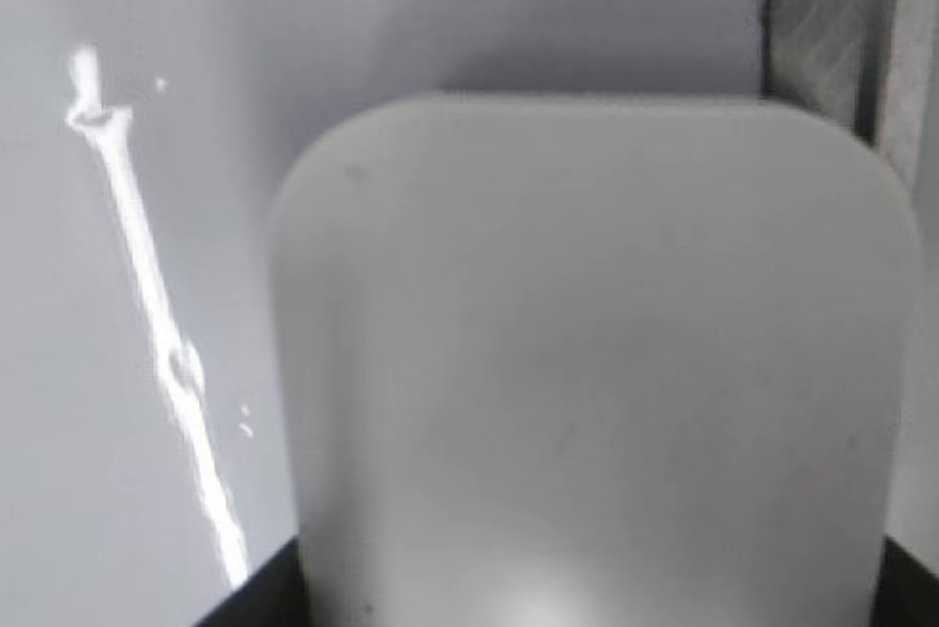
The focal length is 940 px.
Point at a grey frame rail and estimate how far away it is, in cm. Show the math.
Location: (830, 23)
Endpoints: (766, 58), (928, 77)
Span in pixels = √((928 - 766)² + (77 - 58)²) = 163 px
Real span ≈ 2.0 cm
Distance from the camera = focal length · real span / span in pixels = 940 · 2.0 / 163 = 11.5 cm
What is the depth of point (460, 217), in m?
0.091
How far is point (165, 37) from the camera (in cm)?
11.4
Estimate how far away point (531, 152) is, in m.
0.089
